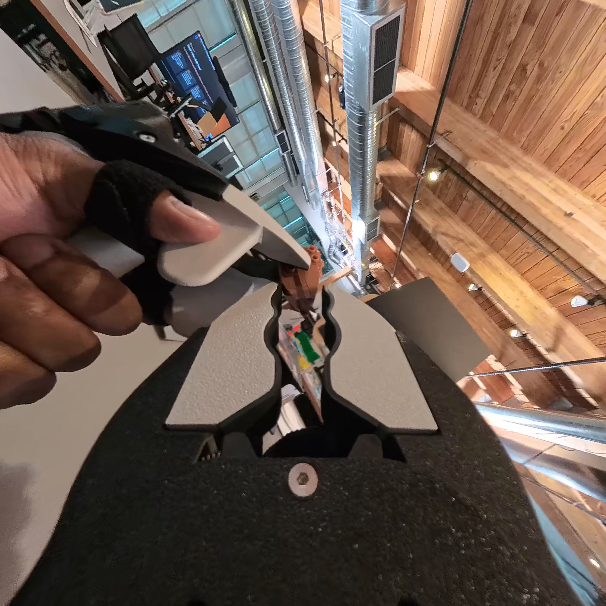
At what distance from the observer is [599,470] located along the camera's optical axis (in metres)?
2.876

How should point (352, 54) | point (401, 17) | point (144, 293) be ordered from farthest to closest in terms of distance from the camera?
1. point (352, 54)
2. point (401, 17)
3. point (144, 293)

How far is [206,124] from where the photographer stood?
3316 mm

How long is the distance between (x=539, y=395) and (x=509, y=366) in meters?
0.517

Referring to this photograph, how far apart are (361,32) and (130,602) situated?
316.5 centimetres

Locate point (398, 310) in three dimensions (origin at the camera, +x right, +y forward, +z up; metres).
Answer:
(0.267, 0.713, -0.021)

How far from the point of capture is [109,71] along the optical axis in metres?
1.472

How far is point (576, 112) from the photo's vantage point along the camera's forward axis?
6.239ft

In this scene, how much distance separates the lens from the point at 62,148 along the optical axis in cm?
9.6

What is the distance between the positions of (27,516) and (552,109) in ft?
10.764

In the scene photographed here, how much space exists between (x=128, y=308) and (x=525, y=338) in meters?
4.964

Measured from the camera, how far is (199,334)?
0.091 m

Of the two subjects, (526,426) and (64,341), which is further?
(526,426)

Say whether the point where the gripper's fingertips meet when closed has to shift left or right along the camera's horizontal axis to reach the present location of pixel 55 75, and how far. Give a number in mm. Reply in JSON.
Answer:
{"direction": "left", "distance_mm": 2110}

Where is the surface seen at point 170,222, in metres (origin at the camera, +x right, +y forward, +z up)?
(-0.052, 0.100, 0.032)

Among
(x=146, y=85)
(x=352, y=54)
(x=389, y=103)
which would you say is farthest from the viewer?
(x=146, y=85)

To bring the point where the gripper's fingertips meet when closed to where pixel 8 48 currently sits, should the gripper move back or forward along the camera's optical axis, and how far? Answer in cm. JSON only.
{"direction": "forward", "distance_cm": 23.1}

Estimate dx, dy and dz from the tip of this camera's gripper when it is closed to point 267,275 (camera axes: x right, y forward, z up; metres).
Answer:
(-0.021, 0.011, 0.009)

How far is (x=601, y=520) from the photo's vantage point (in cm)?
364.6

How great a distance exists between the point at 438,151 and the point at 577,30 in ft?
5.203

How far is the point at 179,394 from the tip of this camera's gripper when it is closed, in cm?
8.8

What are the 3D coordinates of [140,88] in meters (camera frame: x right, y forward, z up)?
(-2.305, 3.601, 3.033)

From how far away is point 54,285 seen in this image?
0.096 meters

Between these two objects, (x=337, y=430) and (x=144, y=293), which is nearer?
(x=337, y=430)

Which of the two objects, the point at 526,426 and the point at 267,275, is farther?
the point at 526,426

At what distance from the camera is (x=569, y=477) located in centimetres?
314.2

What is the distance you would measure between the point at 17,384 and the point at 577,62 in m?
3.101
